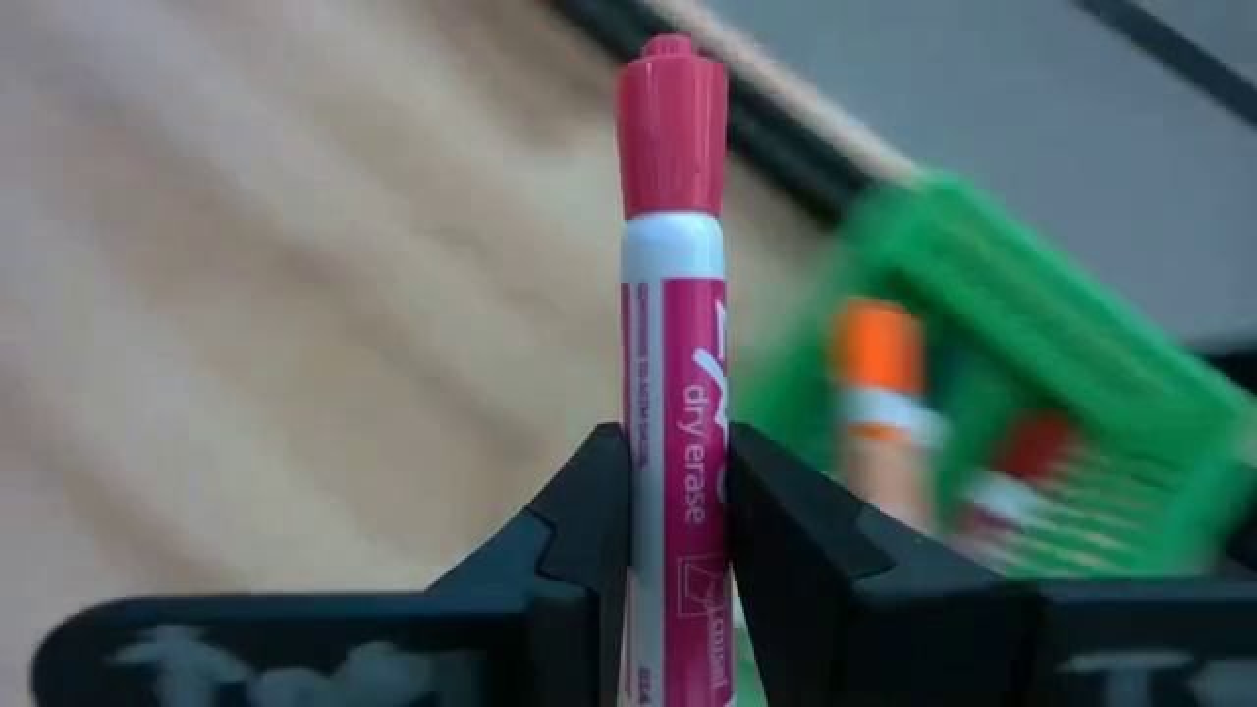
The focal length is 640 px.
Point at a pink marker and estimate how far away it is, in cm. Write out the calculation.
Pixel: (674, 295)
Opposite edges: (624, 371), (724, 371)
Size in the image = 724 - 624 = 100 px
Real size ~ 1.5 cm
Distance = focal length * real size / size in the image = 640 * 1.5 / 100 = 9.6 cm
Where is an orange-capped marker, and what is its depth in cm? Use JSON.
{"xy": [876, 401], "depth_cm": 17.7}
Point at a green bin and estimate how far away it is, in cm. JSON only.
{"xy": [983, 354], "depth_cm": 21.1}
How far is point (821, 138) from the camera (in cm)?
22.0
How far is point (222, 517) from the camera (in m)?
0.210
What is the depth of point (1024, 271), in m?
0.186
